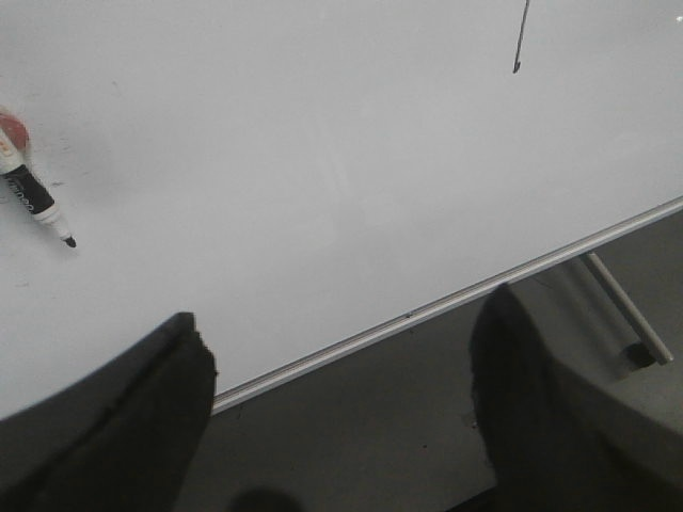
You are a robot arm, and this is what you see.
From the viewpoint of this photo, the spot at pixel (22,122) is 0.301 m away.
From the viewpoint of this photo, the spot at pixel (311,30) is 0.340 m away.
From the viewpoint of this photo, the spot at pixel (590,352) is 1.227 m away.
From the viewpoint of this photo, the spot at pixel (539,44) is 0.410 m away.
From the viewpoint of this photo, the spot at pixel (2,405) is 0.373 m away.
